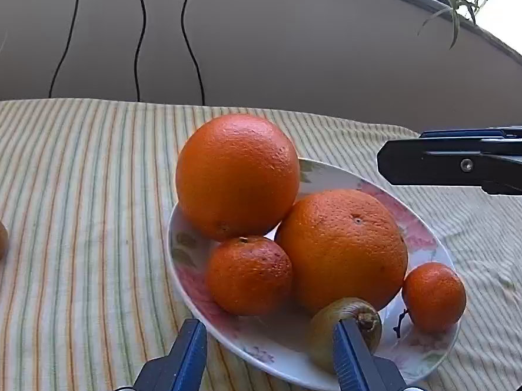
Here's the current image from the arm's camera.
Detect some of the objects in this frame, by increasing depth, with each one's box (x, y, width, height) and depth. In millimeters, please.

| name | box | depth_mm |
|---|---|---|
| orange fruit | [205, 236, 87, 80] | 148 |
| orange fruit | [175, 114, 125, 127] | 162 |
| orange fruit | [403, 262, 64, 71] | 164 |
| orange fruit | [275, 189, 133, 125] | 165 |

